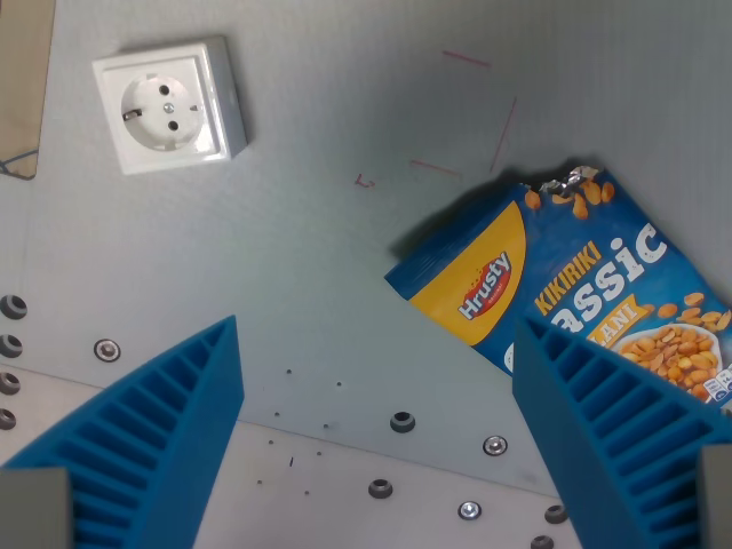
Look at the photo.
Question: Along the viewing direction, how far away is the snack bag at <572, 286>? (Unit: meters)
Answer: 0.429 meters.

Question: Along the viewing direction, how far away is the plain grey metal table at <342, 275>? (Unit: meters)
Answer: 0.459 meters.

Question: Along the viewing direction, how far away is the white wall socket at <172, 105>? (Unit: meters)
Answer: 0.375 meters.

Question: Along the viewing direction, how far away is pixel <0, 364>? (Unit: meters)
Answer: 0.483 meters.

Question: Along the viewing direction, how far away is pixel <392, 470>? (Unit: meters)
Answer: 0.528 meters.

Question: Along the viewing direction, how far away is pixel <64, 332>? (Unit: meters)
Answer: 0.474 meters.

